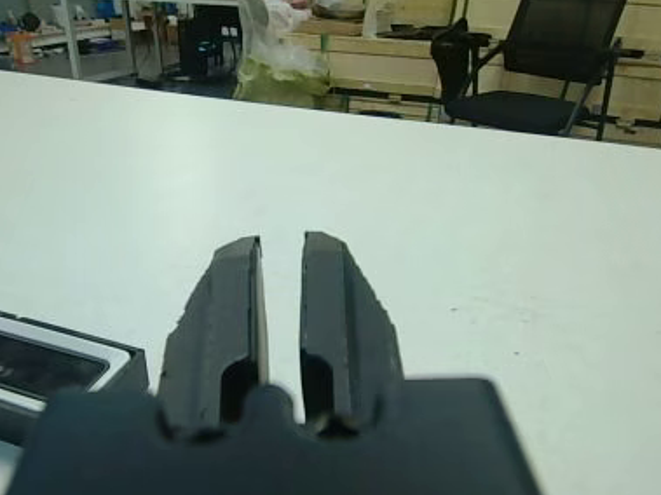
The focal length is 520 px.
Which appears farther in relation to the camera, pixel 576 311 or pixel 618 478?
pixel 576 311

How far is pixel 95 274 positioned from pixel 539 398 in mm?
258

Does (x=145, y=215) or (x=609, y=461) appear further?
(x=145, y=215)

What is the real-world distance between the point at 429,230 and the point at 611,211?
0.16m

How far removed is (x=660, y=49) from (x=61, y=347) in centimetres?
295.3

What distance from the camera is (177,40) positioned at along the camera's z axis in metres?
4.11

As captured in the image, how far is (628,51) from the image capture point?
2551 millimetres

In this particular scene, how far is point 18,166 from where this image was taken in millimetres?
472

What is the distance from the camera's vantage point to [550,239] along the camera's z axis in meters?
0.39

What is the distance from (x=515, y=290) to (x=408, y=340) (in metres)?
0.09

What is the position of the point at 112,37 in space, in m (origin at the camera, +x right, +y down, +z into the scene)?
(-2.039, -1.968, 4.762)

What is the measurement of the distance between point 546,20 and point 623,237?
2285mm

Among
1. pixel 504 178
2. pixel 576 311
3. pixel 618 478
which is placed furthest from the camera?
pixel 504 178

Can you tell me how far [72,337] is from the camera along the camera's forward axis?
22.3cm

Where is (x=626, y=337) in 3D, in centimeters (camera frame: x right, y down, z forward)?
(15.8, 4.9, 29.1)

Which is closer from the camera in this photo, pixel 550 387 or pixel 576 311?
pixel 550 387

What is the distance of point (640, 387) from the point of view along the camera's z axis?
0.837 ft

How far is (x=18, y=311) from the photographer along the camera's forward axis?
0.27 m

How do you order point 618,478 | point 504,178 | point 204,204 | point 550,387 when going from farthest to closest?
point 504,178 > point 204,204 > point 550,387 > point 618,478

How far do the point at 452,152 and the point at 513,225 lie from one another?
0.18m

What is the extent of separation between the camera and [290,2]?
303.7cm

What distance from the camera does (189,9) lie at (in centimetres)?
392.4

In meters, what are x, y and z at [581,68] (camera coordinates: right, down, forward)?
(1.038, -0.741, 2.286)
